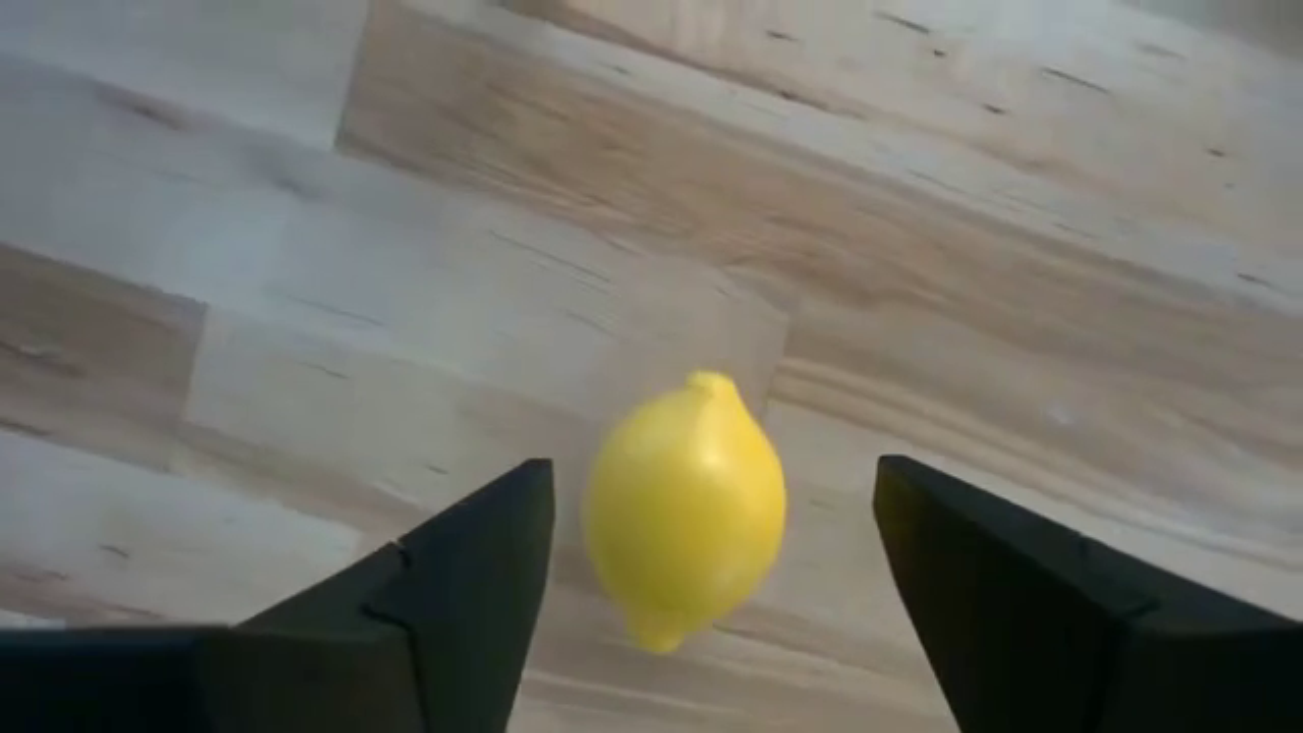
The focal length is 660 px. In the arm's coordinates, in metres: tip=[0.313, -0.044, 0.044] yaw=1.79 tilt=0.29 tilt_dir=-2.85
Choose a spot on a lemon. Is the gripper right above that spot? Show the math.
Lemon: pixel (683, 510)
Spot straight below the gripper: (721, 453)
Error right in the image ≈ -0.008 m
Error up in the image ≈ -0.012 m
Image right, in the arm's axes = (cos(yaw), sin(yaw)) = (cos(1.79), sin(1.79)) = (-0.217, 0.976)
Image up, in the arm's axes = (-sin(yaw), cos(yaw)) = (-0.976, -0.217)
Move = error right × image right + error up × image up = -0.008 × (-0.217, 0.976) + (-0.012) × (-0.976, -0.217) = (0.013, -0.005) m
Target = tip + move = (0.313, -0.044) + (0.013, -0.005) = (0.326, -0.049) m
Distance to move = √(0.013² + (-0.005)²) = 0.014 m
Lined up (within 0.02 m)? 0.014 < 0.02, so yes
